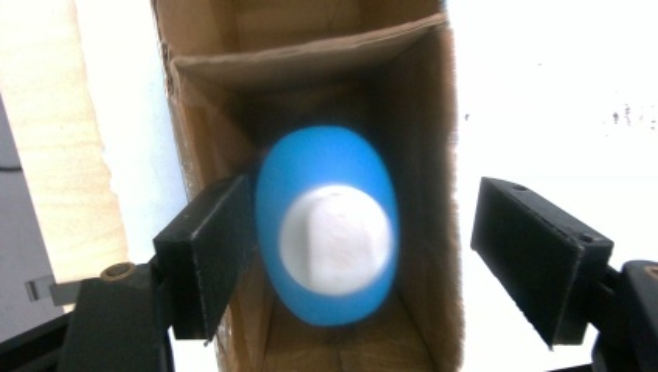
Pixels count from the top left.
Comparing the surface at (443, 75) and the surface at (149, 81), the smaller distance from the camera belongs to the surface at (443, 75).
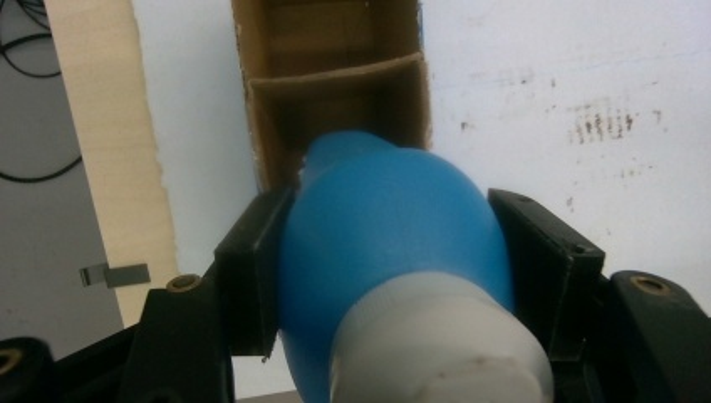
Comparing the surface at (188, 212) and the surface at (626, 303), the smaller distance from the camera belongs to the surface at (626, 303).
